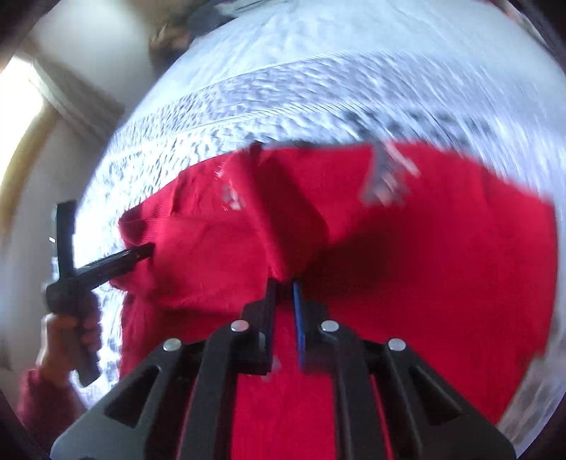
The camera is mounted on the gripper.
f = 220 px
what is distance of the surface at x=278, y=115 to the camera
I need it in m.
0.264 metres.
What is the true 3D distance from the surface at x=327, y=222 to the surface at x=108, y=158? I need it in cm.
67.1 centimetres.
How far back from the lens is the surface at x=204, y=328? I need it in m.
0.177 metres.
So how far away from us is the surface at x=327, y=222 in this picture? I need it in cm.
18.1 centimetres.
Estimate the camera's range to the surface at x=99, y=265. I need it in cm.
16.5 centimetres.
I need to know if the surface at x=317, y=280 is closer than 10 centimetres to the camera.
Nope.
